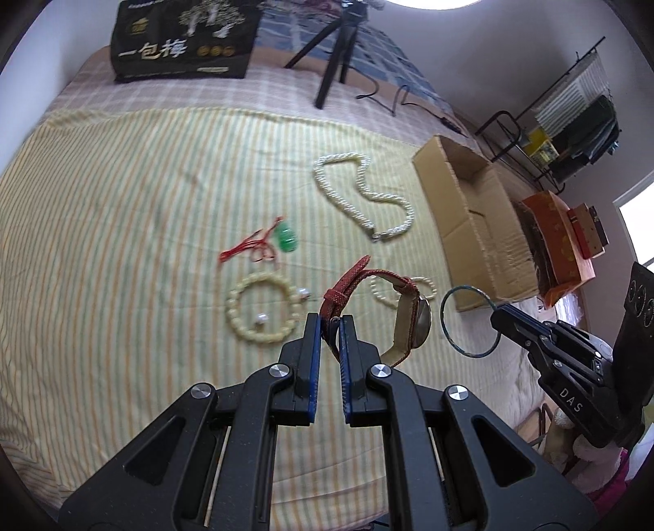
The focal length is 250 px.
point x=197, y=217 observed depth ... 20.3 cm.
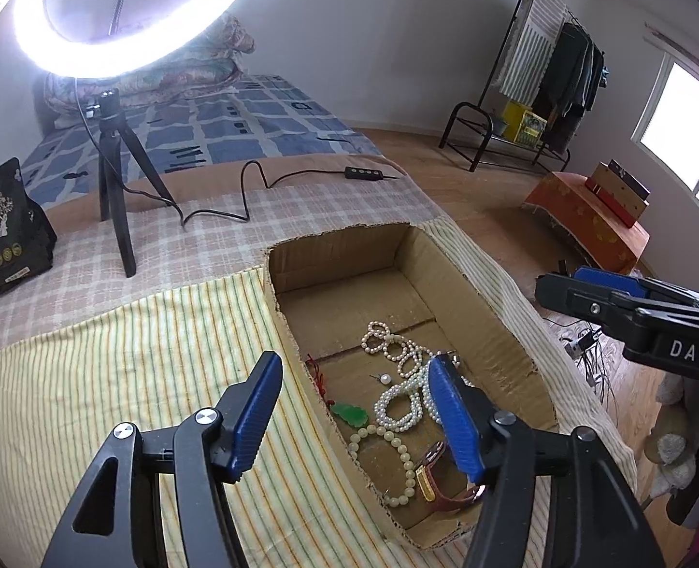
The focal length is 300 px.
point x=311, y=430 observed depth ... 21.1 cm.
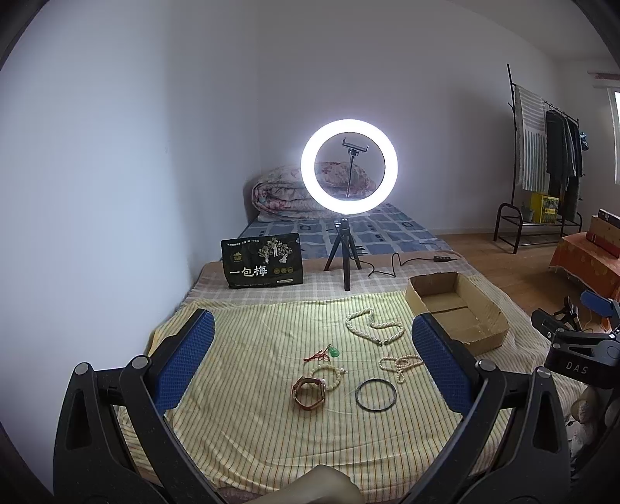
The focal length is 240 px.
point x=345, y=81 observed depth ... 153.2 cm.
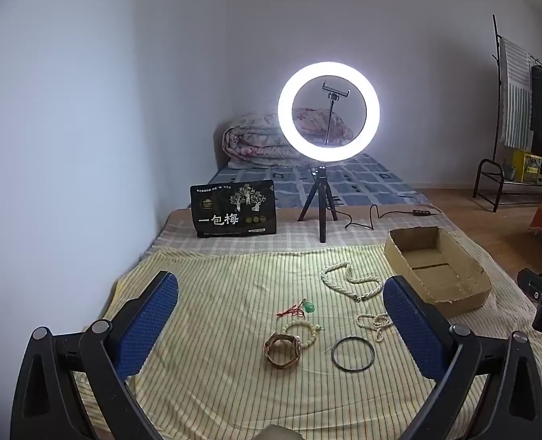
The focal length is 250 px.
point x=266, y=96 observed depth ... 165.2 cm.
